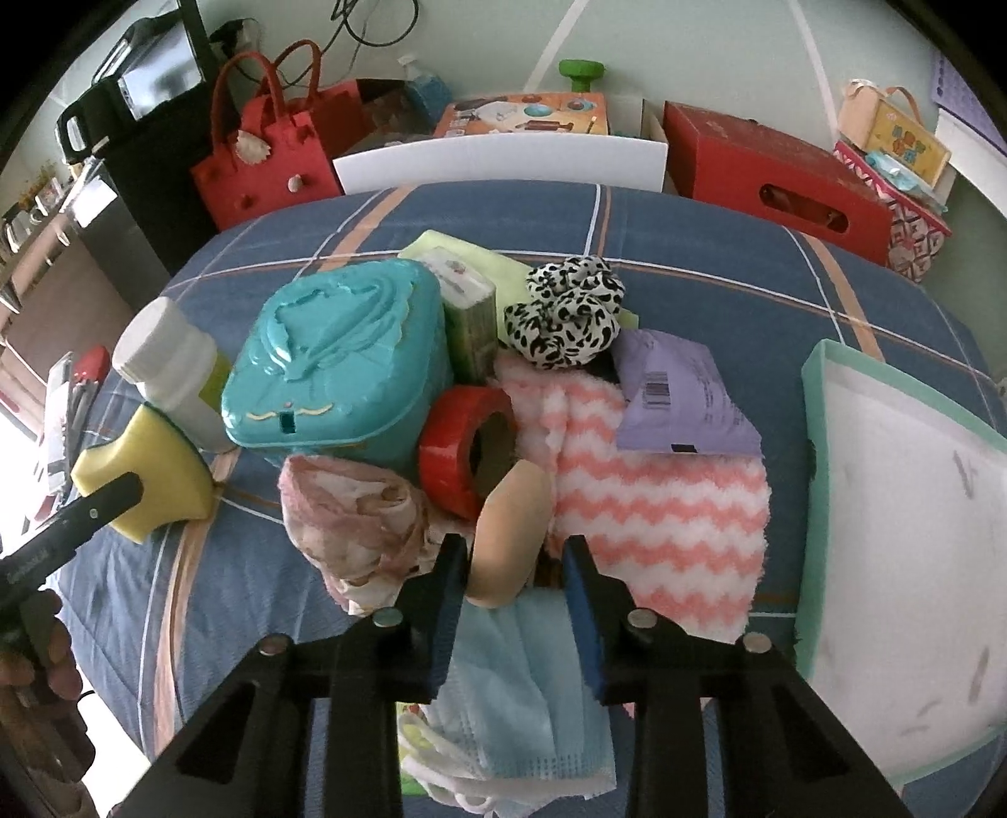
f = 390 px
### If the image's left-right axis were kept as is, which side of the blue face mask would the purple packet at x=680, y=403 be on: left or right?
(1) left
(2) right
2

### If the gripper traveled in a straight line from the camera to each object, which trip would be longer, the blue face mask or the leopard scrunchie?
(1) the leopard scrunchie
(2) the blue face mask
1

### Scanning the photo from its right edge to its left, does the centre come after or before the mint-rimmed white tray at x=812, y=409?
(1) before
(2) after
2

